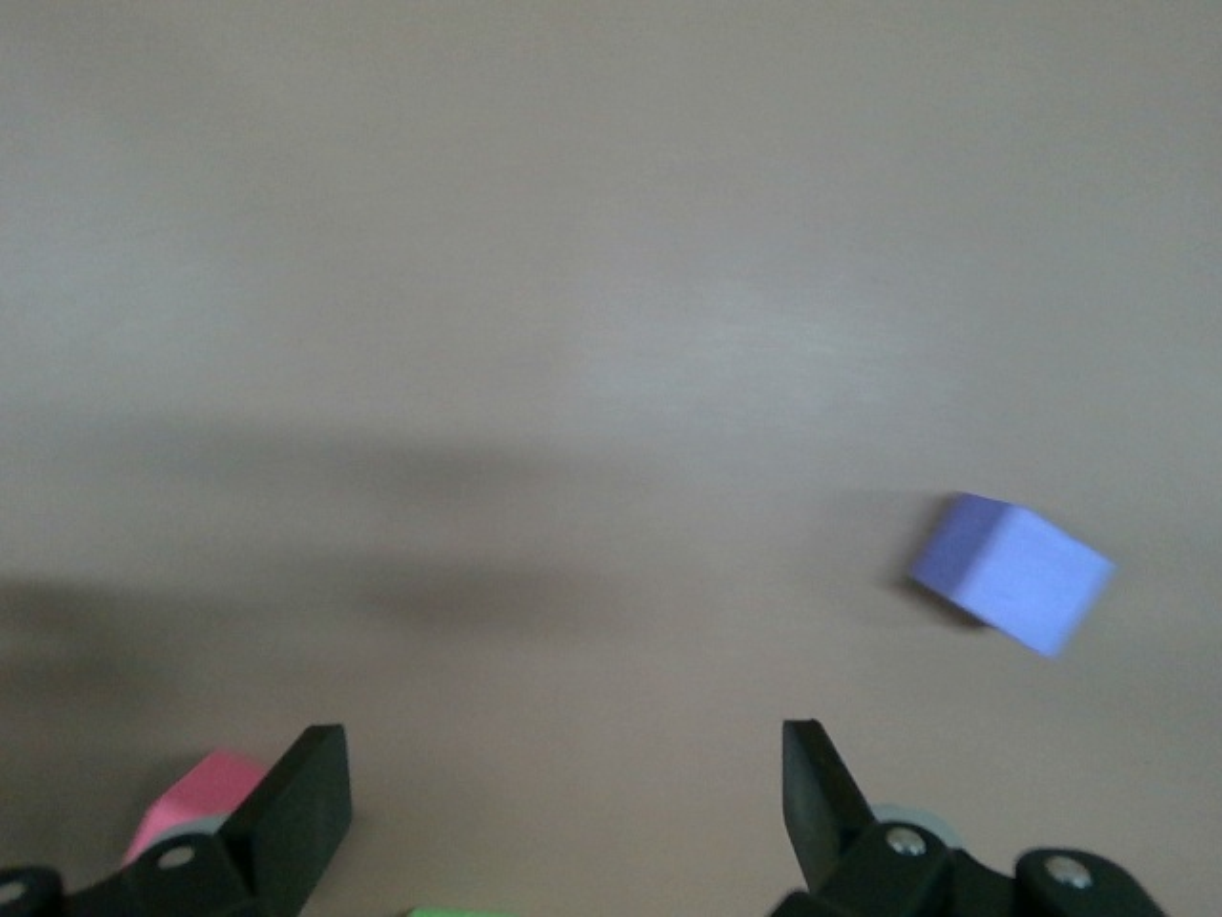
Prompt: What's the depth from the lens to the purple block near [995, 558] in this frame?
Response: About 14.3 in.

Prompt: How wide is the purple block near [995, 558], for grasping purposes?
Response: Around 2.3 in across.

